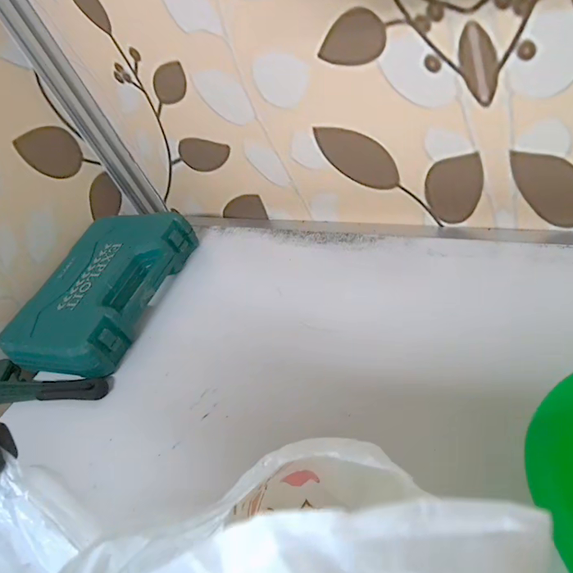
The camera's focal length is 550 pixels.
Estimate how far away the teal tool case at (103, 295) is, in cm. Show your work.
Physical size ≈ 26.3 cm
Edge pixels: (40, 371), (174, 213)
Size in pixels = √((174 - 40)² + (371 - 213)²) = 207 px
Distance = focal length × physical size / size in pixels = 550 × 26.3 / 207 = 69.9 cm
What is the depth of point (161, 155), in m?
0.77
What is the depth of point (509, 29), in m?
0.47
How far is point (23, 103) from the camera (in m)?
0.77
